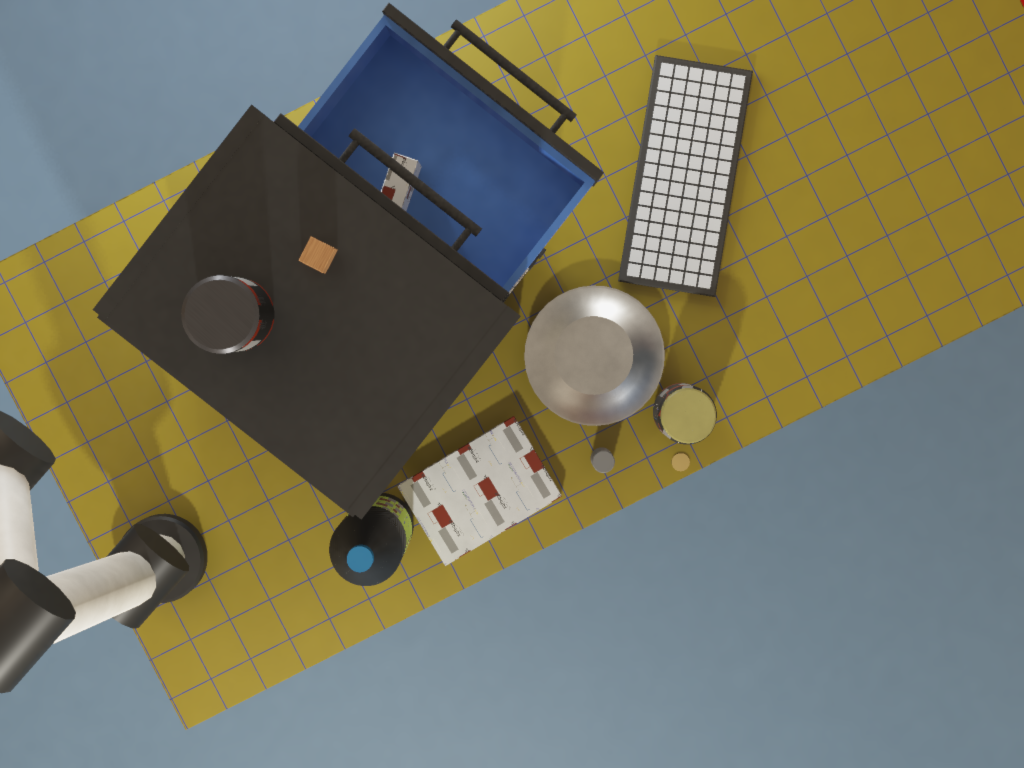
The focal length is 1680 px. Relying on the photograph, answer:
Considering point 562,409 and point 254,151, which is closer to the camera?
point 254,151

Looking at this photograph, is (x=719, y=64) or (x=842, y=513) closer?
(x=719, y=64)

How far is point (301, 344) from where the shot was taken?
1.698 metres

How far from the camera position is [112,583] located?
1.873 meters

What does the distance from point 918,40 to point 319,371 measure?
1000 millimetres

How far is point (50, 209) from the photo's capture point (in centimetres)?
288.7

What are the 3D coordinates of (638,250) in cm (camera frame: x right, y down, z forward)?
(16.7, -17.6, 221.4)

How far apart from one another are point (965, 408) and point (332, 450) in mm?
1538

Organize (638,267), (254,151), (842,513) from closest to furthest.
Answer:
(254,151)
(638,267)
(842,513)

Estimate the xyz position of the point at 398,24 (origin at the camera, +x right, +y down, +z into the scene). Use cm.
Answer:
(-12.2, -38.7, 181.1)

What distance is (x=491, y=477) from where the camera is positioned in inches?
87.30

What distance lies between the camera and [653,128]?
2.207 metres

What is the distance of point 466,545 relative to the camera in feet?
7.288

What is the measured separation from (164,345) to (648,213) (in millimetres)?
762

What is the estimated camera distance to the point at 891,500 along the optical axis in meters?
2.907

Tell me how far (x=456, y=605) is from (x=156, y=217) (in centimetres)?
98.9

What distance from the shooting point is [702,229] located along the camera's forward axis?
221.6 centimetres
